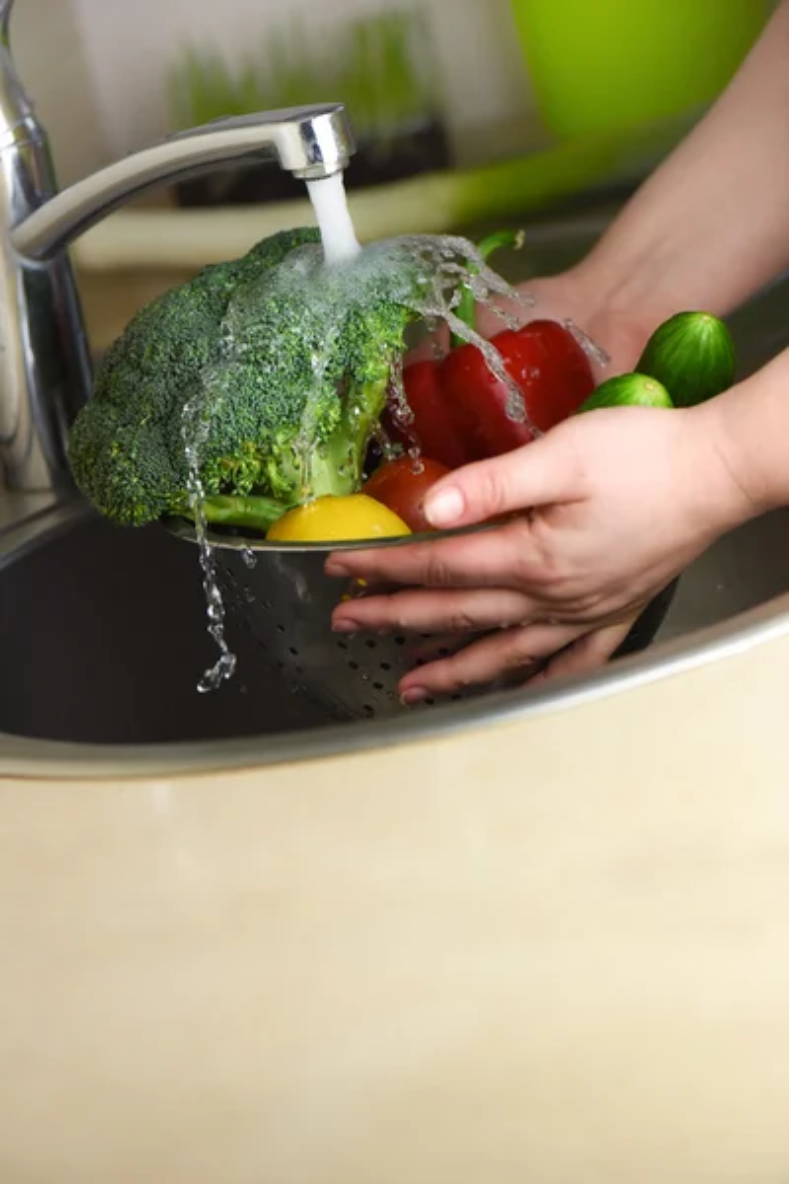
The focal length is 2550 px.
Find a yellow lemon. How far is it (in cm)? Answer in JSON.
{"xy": [338, 521], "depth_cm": 118.0}
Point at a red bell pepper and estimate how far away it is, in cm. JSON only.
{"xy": [484, 397], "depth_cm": 126.6}
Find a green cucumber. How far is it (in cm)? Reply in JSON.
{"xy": [689, 358], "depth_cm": 122.9}
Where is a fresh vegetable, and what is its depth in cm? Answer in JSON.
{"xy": [243, 387], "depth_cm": 116.9}
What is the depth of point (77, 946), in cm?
105.4
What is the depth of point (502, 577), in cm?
113.8
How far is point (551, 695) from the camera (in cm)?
100.8
